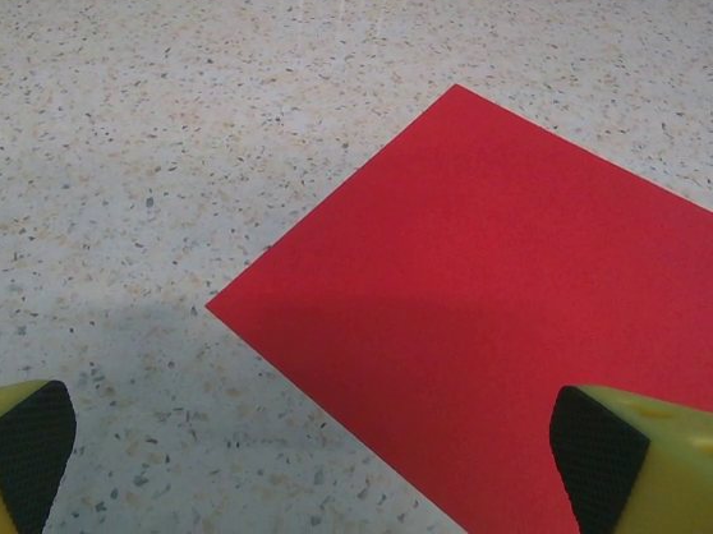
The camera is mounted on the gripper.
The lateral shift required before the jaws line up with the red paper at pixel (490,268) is 0.07 m right.
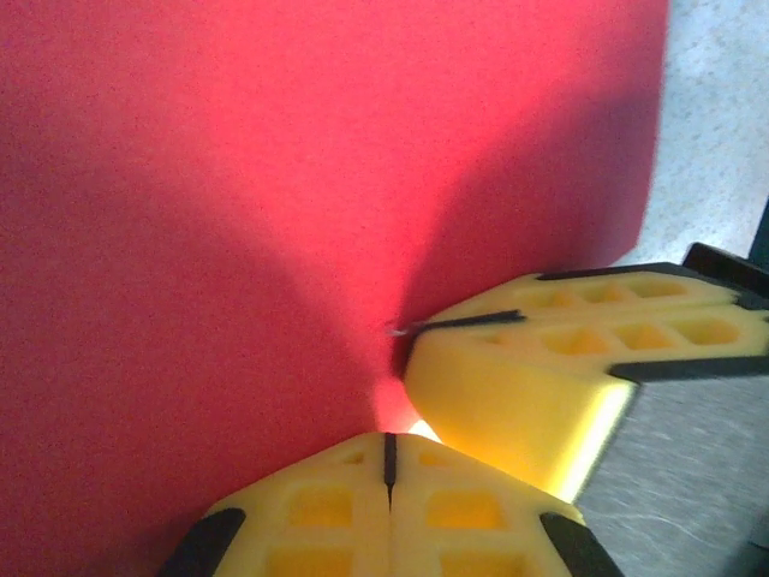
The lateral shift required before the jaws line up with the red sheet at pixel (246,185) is 0.02 m left.
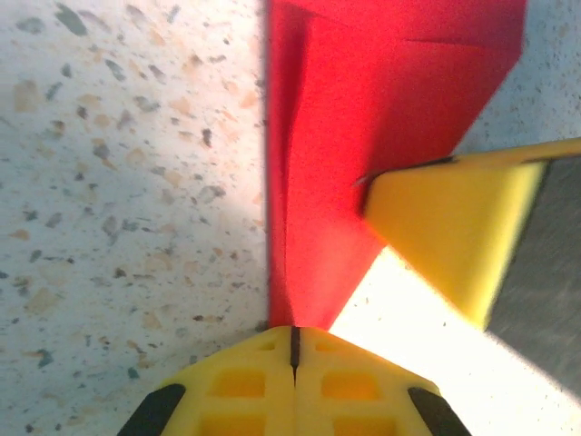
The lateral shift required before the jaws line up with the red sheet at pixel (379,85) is 0.02 m right.
